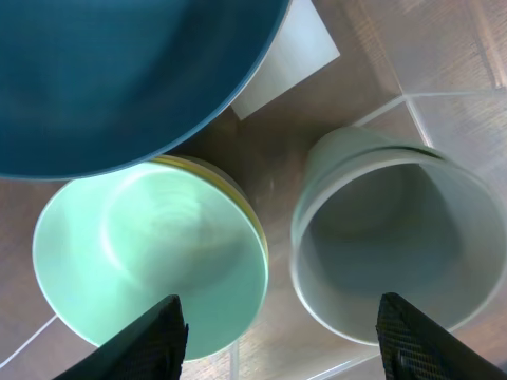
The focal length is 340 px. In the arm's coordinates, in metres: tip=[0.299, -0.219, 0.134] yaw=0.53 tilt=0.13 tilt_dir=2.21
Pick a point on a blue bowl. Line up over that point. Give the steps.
Blue bowl: at (90, 80)
Spot straight below the gripper: (287, 172)
Offset right in the image ≈ -0.101 m
Offset up in the image ≈ 0.058 m
Image right, in the arm's axes = (cos(yaw), sin(yaw)) = (cos(0.53), sin(0.53)) = (0.863, 0.506)
Image up, in the arm's axes = (-sin(yaw), cos(yaw)) = (-0.506, 0.863)
Move = offset right × image right + offset up × image up = -0.101 × (0.863, 0.506) + 0.058 × (-0.506, 0.863) = (-0.117, -0.001) m
Target = tip + move = (0.299, -0.219) + (-0.117, -0.001) = (0.182, -0.220) m
Length of the move = √((-0.117)² + (-0.001)²) = 0.117 m
Already lined up (within 0.02 m)? 0.117 ≥ 0.02, so no
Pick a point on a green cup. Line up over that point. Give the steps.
Green cup: at (149, 235)
Spot straight below the gripper: (287, 172)
Offset right in the image ≈ -0.086 m
Offset up in the image ≈ -0.036 m
Image right, in the arm's axes = (cos(yaw), sin(yaw)) = (cos(0.53), sin(0.53)) = (0.863, 0.506)
Image up, in the arm's axes = (-sin(yaw), cos(yaw)) = (-0.506, 0.863)
Move = offset right × image right + offset up × image up = -0.086 × (0.863, 0.506) + (-0.036) × (-0.506, 0.863) = (-0.056, -0.075) m
Target = tip + move = (0.299, -0.219) + (-0.056, -0.075) = (0.243, -0.294) m
Length of the move = √((-0.056)² + (-0.075)²) = 0.094 m
Already lined up (within 0.02 m)? 0.094 ≥ 0.02, so no
